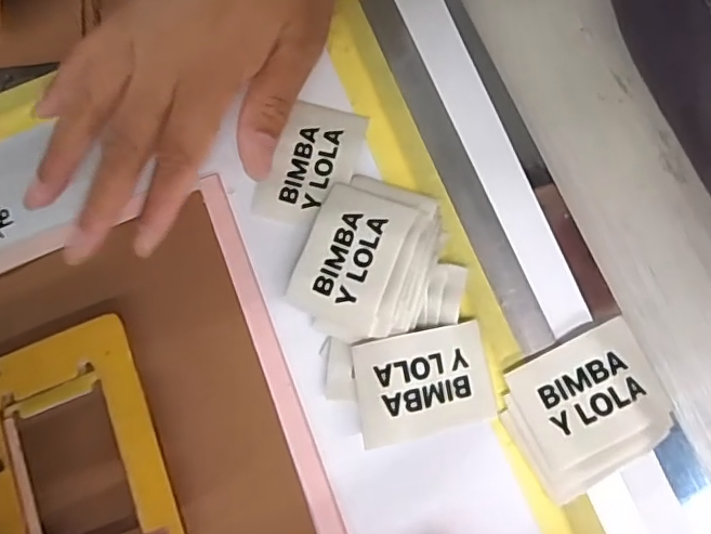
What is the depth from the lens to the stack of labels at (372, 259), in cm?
25.9
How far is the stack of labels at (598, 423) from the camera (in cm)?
24.3
